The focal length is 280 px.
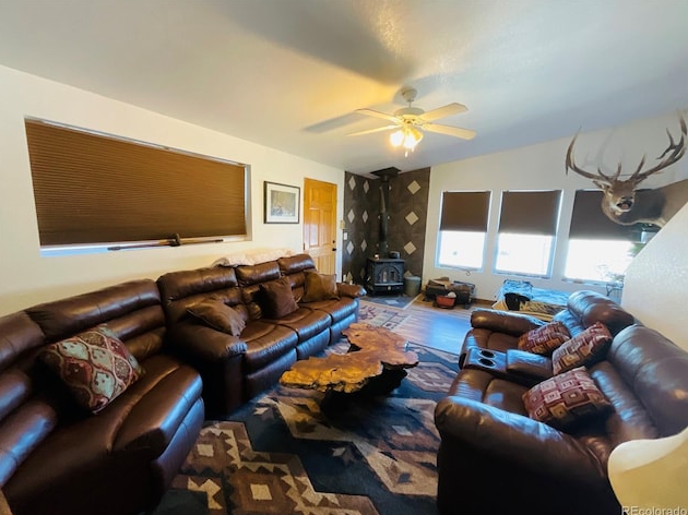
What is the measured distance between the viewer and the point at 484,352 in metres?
2.17

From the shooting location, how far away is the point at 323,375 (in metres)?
1.90

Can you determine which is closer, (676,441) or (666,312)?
(676,441)

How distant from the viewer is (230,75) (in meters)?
2.06

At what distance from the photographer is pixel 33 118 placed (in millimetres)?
1883

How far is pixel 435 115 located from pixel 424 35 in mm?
540

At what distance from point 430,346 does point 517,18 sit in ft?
9.94

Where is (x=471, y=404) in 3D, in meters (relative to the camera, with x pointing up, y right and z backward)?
(-0.71, 0.61, -1.35)

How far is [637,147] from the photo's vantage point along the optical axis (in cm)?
395

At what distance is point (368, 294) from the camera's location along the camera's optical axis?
5612 millimetres

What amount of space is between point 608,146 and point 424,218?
9.41ft

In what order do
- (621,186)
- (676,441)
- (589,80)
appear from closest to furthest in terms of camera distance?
(676,441), (589,80), (621,186)

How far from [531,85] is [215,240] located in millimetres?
3572

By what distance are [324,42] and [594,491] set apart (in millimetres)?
2650

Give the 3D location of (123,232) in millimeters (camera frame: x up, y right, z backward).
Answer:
(219, -1969, -2499)

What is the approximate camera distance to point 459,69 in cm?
224

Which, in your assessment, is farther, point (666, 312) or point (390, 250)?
point (390, 250)

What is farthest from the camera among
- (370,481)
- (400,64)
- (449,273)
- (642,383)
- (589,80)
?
(449,273)

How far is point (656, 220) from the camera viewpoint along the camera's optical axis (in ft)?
11.7

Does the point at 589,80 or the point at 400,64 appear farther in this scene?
the point at 589,80

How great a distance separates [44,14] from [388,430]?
10.2 ft

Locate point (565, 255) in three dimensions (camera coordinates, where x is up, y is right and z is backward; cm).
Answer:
(3, 360, -457)

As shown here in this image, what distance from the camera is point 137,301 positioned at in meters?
2.11
